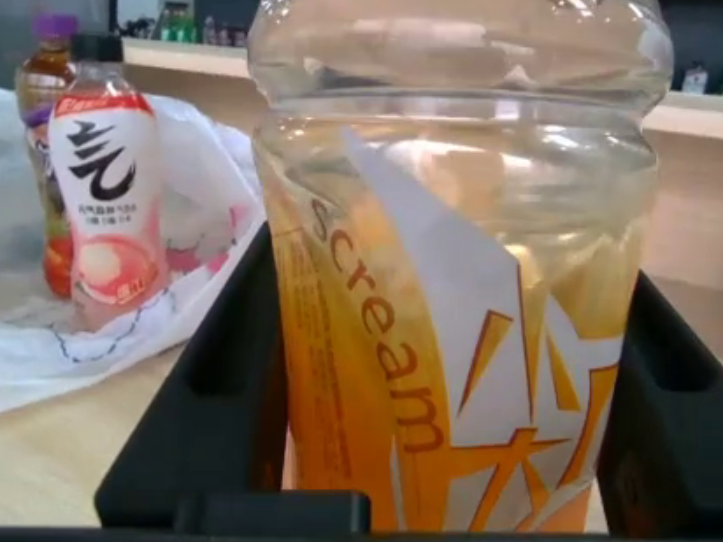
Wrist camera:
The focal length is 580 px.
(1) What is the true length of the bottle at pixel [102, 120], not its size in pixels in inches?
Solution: 7.2 in.
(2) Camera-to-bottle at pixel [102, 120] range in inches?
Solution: 14.2 in.
